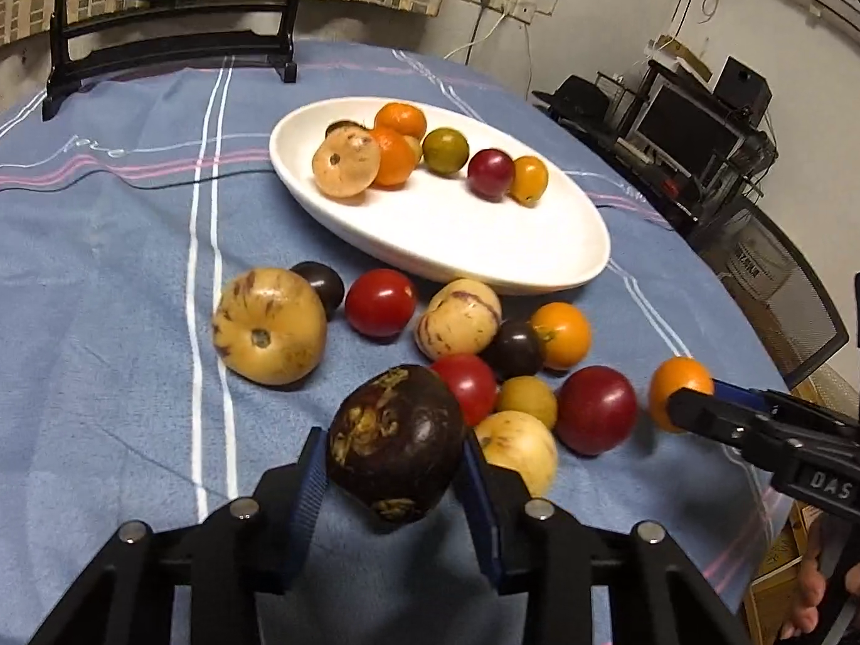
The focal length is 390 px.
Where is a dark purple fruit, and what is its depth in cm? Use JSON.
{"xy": [396, 441], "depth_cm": 10.1}
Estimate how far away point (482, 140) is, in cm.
33.3
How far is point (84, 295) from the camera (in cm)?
15.0
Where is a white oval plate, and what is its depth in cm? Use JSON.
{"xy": [452, 239], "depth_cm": 23.9}
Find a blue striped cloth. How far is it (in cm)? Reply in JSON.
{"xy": [76, 315], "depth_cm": 14.3}
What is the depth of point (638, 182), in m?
0.90
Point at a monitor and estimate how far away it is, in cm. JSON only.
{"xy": [684, 120], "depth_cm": 97.3}
